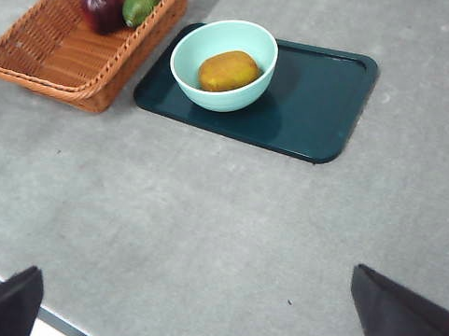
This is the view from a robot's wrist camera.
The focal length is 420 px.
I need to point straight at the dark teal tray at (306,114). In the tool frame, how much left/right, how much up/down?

right: 12.3 cm; down: 3.2 cm

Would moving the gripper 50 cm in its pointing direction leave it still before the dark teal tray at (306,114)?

no

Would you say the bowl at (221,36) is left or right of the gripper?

right

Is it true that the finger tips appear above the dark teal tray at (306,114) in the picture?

no

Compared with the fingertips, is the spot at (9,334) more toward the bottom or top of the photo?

bottom

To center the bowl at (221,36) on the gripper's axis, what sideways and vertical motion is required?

right: 3.0 cm; up: 4.7 cm

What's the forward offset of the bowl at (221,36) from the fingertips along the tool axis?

about 42.9 cm

